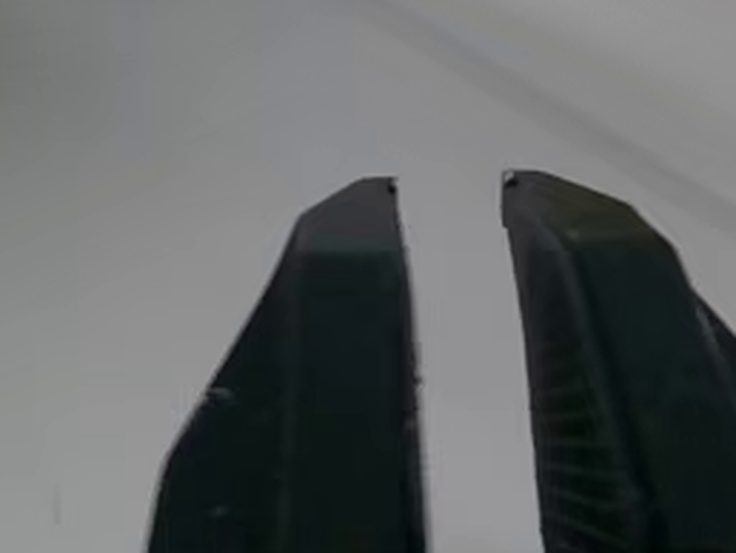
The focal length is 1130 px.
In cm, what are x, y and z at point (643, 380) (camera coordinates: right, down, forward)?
(1.6, 0.6, 6.8)

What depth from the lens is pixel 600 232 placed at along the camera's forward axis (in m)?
0.08

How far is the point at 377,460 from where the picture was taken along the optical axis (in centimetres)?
6.4

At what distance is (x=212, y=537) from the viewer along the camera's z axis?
6.3 cm

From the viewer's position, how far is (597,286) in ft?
0.24

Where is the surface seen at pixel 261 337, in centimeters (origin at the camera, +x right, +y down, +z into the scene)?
(-0.7, 0.4, 7.2)

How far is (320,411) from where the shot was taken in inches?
2.60

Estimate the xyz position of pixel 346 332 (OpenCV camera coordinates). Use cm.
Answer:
(-0.1, 0.3, 7.1)

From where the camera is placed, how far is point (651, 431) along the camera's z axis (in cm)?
6.5

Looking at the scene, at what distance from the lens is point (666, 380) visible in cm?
6.8

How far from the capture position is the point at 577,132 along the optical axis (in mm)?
251

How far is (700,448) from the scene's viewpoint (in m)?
0.07
